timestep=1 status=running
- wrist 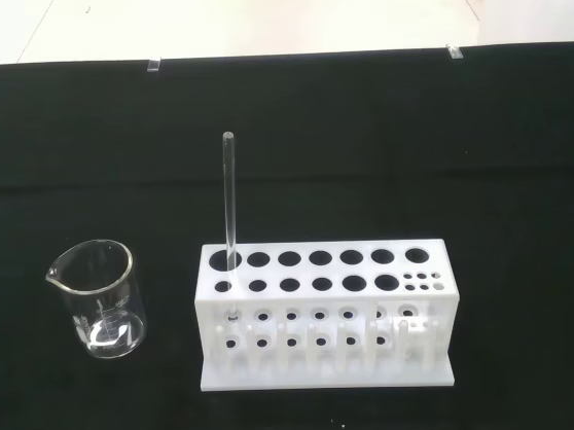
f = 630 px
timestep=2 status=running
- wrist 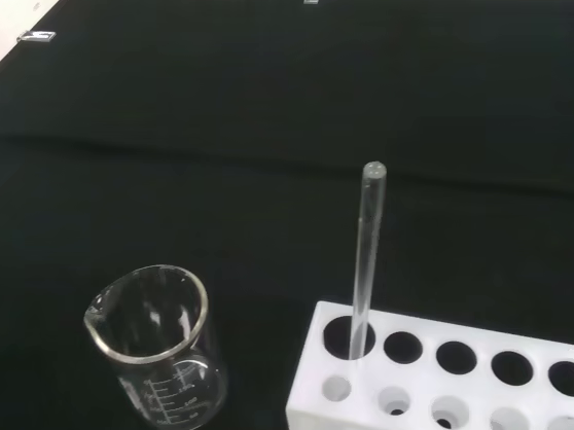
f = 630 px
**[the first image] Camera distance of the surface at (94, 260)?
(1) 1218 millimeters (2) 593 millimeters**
(2)

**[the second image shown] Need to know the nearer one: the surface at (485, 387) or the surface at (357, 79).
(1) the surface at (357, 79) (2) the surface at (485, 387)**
(2)

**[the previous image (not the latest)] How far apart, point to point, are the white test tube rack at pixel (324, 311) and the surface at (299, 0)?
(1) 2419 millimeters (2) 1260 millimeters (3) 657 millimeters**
(1)

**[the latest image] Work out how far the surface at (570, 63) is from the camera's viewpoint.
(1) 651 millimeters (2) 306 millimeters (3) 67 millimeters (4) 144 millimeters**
(1)

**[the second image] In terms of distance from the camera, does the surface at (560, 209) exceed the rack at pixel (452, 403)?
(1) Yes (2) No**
(1)

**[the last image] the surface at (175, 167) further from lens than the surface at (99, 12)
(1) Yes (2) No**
(2)

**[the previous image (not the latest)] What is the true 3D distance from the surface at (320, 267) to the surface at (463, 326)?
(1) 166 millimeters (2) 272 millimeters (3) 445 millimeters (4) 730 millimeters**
(1)

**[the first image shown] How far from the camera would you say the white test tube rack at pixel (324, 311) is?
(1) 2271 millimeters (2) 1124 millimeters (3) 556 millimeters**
(3)

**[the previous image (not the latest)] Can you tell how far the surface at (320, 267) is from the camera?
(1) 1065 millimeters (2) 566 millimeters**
(2)

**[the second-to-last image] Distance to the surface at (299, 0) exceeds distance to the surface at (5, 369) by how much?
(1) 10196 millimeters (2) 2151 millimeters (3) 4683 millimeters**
(2)

